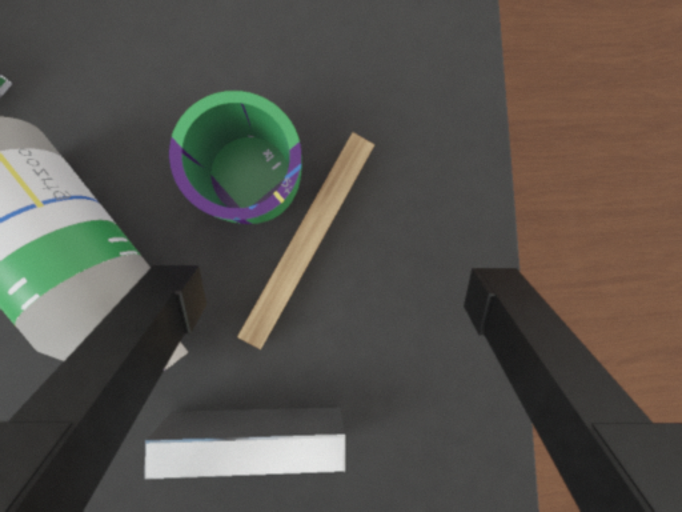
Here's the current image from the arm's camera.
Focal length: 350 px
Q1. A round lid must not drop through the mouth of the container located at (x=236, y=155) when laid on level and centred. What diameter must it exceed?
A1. 4 centimetres

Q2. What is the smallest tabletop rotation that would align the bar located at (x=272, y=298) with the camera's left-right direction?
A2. 61 degrees

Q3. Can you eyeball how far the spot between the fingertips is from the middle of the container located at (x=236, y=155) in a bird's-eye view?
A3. 6 centimetres

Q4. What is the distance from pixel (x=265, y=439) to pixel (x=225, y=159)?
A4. 13 centimetres

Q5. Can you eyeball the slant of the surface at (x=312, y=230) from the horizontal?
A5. 0 degrees

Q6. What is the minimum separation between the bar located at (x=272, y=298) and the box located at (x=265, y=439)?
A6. 3 centimetres

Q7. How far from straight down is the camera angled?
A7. 5 degrees

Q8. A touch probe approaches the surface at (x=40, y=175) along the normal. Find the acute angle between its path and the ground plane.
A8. 33 degrees

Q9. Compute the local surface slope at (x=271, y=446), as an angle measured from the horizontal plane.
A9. 2 degrees

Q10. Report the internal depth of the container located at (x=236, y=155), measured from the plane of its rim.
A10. 3 centimetres

